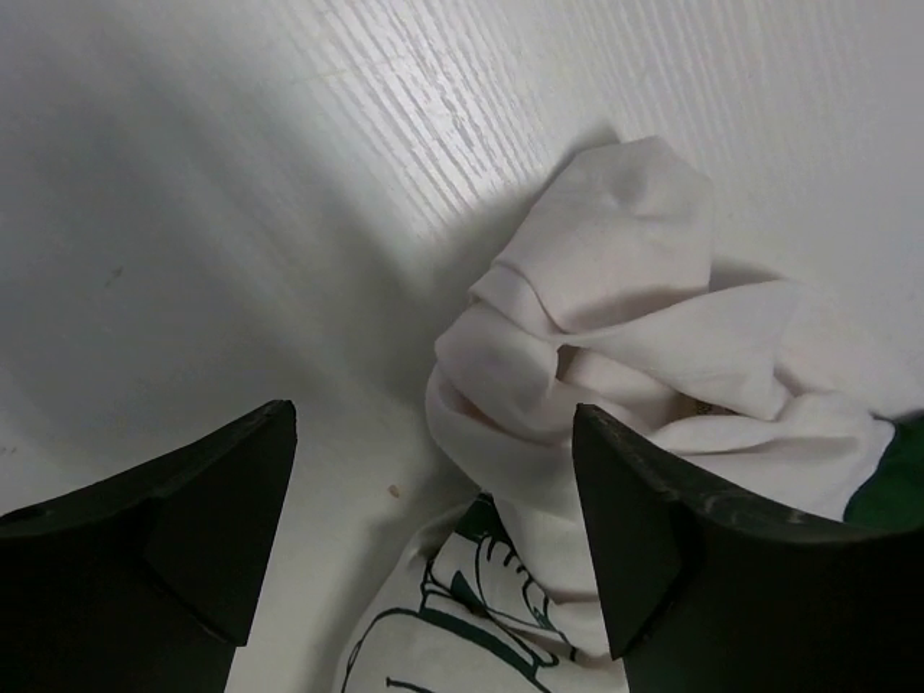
Operator: The green cloth near (887,501) right or left of gripper?
1: right 2: left
Robot: 1
Operator: Imagine someone sliding the green cloth near (887,501) over to the white cloth near (748,381). Right or left, in the image?
1: right 2: left
Robot: 2
Operator: In the image, is the white cloth near (748,381) up or down from the green cloth near (887,501)?
1: down 2: up
Robot: 2
Operator: With the white cloth near (748,381) as the destination, does the green cloth near (887,501) travel closer to the camera or farther from the camera?
1: closer 2: farther
Robot: 1
